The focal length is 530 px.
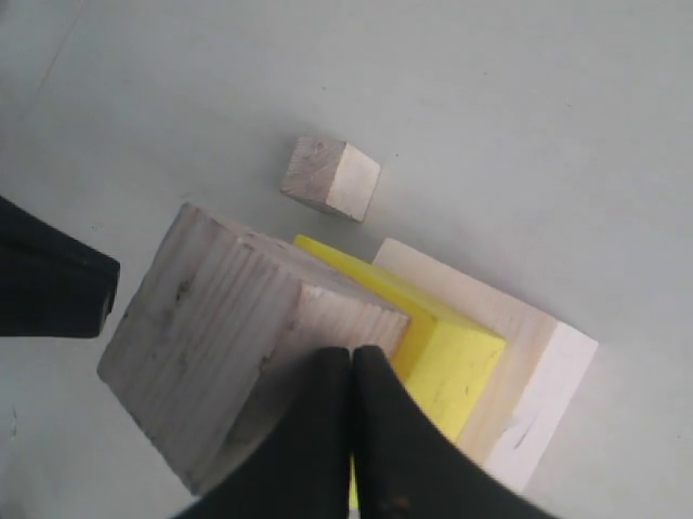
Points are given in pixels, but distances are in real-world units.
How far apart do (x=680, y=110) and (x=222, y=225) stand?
231 millimetres

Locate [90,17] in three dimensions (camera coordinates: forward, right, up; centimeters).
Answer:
(63.9, -30.0, 26.3)

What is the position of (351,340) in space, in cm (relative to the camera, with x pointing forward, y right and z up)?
(12.5, 0.2, -2.4)

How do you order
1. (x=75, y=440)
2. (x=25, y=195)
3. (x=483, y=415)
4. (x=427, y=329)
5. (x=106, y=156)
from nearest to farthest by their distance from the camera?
1. (x=427, y=329)
2. (x=483, y=415)
3. (x=75, y=440)
4. (x=106, y=156)
5. (x=25, y=195)

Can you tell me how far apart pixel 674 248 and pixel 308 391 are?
21.1 centimetres

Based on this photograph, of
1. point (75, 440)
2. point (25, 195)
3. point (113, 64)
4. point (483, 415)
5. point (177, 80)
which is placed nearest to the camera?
point (483, 415)

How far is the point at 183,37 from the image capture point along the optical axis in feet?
1.684

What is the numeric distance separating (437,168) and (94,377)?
0.343 m

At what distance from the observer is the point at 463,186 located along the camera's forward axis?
304 millimetres

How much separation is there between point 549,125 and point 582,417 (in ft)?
0.481

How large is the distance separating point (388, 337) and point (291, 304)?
41 millimetres

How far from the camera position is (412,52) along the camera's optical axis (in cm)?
34.9

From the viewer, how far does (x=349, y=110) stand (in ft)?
1.206

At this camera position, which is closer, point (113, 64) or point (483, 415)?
point (483, 415)

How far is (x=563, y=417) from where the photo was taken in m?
0.247

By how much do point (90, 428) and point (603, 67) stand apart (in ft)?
1.488

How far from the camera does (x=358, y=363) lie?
0.106m

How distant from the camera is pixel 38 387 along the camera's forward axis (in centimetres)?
50.6

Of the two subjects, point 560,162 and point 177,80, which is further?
point 177,80

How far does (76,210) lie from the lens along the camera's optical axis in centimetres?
54.7

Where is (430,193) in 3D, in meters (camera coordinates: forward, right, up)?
(0.315, 0.051, 0.027)

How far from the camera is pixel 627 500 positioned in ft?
0.739

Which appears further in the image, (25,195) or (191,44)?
(25,195)
